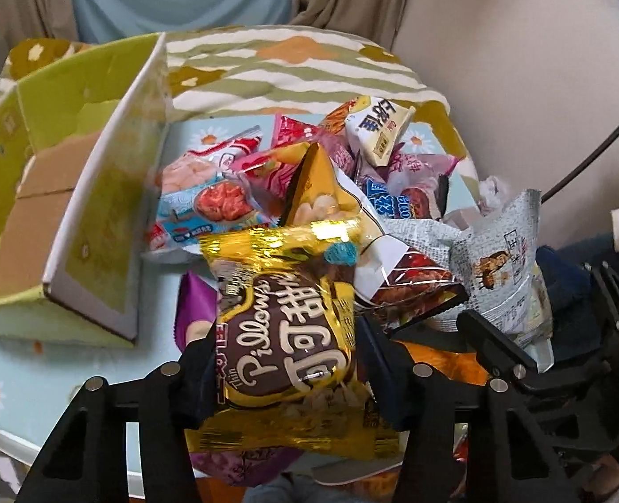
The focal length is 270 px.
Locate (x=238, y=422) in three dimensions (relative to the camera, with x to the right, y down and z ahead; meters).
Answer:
(-0.025, 0.063, 0.083)

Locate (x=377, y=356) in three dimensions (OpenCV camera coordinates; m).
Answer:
(0.023, 0.035, 0.085)

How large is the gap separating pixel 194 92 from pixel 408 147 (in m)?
0.564

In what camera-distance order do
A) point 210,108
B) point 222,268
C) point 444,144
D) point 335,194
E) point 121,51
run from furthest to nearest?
point 444,144
point 210,108
point 121,51
point 335,194
point 222,268

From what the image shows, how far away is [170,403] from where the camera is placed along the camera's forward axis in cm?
5.9

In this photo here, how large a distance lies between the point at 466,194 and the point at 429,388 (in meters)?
0.326

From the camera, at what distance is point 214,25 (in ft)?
3.256

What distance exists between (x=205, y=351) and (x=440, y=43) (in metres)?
1.376

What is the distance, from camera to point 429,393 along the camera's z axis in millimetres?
64

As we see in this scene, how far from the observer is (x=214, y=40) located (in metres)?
0.759

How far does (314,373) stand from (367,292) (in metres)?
0.060

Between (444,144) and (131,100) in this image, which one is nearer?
(131,100)

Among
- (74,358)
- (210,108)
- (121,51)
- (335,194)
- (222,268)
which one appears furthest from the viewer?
(210,108)

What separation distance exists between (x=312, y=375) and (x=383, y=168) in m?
0.197

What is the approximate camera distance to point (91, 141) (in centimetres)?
26.2

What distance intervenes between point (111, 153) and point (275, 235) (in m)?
0.128

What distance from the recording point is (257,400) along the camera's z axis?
0.253ft

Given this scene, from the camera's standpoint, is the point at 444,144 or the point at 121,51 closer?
the point at 121,51

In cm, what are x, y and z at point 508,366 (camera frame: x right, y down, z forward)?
(9.2, 5.3, 9.2)

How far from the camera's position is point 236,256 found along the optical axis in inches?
4.23

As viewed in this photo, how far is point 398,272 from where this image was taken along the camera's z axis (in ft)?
0.438

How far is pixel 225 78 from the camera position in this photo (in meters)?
0.638

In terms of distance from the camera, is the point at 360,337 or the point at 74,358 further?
the point at 74,358
